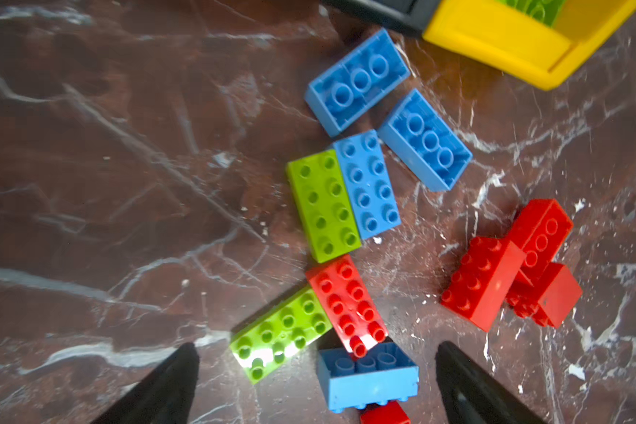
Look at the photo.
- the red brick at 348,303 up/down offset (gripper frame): 1.4 inches down
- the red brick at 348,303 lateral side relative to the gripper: right
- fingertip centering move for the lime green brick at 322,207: 0.1 inches right; 0.9 inches up
